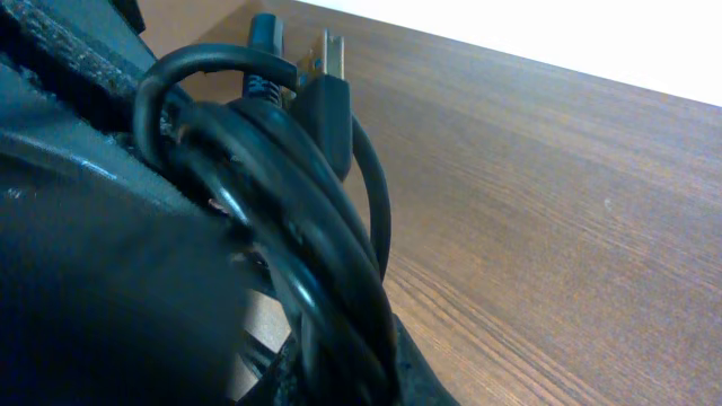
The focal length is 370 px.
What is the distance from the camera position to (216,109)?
7.6 cm

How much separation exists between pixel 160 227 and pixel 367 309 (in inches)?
2.06

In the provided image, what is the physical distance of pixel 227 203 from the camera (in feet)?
0.234

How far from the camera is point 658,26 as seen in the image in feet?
1.411

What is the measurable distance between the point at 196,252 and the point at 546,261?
0.397m

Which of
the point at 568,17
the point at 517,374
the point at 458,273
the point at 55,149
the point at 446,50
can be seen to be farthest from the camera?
the point at 446,50

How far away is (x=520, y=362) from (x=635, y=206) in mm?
221

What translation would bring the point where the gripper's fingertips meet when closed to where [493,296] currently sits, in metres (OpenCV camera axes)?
(0.145, 0.067, 0.296)

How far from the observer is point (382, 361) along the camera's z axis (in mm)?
69

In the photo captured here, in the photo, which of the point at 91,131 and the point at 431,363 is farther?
the point at 431,363

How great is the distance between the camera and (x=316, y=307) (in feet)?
0.214

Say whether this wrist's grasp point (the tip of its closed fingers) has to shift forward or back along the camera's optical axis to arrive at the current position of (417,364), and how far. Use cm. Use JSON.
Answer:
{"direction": "back", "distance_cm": 2.8}

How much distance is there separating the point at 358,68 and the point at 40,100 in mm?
634

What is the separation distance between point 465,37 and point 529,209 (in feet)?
1.145

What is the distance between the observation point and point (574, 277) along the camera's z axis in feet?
1.246

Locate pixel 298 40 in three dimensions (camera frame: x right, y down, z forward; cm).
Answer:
(-12.6, -34.0, 77.1)

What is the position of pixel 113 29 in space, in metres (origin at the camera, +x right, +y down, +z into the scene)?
(-0.060, -0.042, 0.088)

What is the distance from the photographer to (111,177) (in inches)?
3.04

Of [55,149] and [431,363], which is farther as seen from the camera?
[431,363]

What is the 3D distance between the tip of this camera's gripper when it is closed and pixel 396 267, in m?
0.346

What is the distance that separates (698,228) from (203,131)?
0.491m

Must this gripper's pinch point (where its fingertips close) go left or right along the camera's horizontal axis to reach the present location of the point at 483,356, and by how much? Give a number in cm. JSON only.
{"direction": "right", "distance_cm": 12.4}

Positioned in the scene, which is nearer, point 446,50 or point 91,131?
point 91,131

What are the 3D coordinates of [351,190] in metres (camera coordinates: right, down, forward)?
(-0.009, -0.015, 0.512)

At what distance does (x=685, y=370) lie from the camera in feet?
1.039

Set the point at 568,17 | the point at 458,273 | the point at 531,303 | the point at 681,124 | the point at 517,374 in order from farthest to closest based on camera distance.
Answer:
1. the point at 568,17
2. the point at 681,124
3. the point at 458,273
4. the point at 531,303
5. the point at 517,374

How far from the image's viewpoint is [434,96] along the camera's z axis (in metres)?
0.578
